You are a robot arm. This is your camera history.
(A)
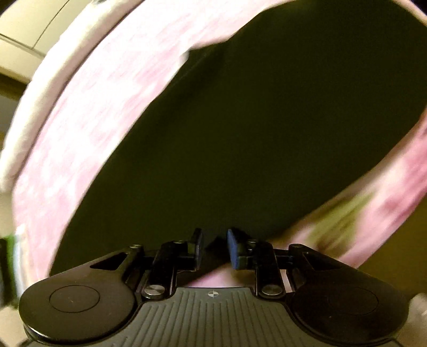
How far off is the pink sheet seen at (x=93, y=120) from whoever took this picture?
283 millimeters.
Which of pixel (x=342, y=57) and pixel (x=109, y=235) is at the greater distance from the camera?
Pixel (x=109, y=235).
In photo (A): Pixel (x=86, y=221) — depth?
250 millimeters.
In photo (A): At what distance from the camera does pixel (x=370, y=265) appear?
123 millimeters.
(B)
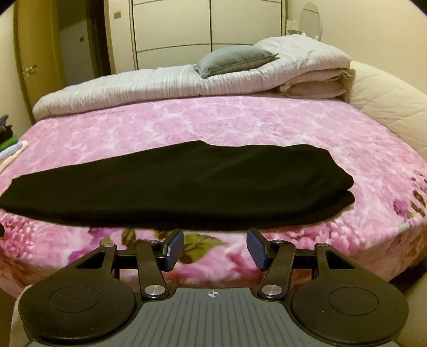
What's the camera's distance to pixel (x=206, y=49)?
1761 millimeters.
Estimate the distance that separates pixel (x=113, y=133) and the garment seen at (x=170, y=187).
409 millimeters.
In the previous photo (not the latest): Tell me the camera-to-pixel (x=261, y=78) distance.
148 millimeters.
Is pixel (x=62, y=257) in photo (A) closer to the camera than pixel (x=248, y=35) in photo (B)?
Yes.
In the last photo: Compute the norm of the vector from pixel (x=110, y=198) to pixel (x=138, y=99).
663 millimeters.
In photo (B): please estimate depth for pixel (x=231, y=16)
1505 millimeters.
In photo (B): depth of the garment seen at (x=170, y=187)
335 millimeters.
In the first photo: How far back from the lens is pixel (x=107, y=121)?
262 millimeters.
